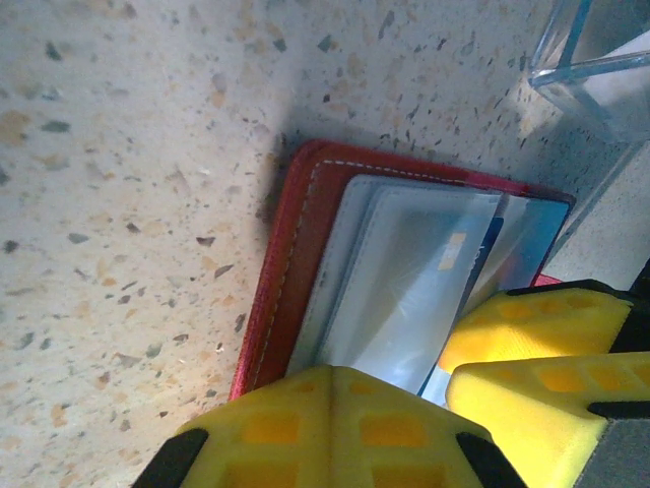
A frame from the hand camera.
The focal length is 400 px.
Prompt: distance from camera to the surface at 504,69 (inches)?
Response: around 3.9 in

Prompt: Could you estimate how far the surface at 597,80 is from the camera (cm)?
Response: around 11.4 cm

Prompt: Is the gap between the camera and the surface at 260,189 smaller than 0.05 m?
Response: nope

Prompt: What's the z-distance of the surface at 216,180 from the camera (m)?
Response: around 0.062 m

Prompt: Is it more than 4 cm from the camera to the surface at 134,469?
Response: yep

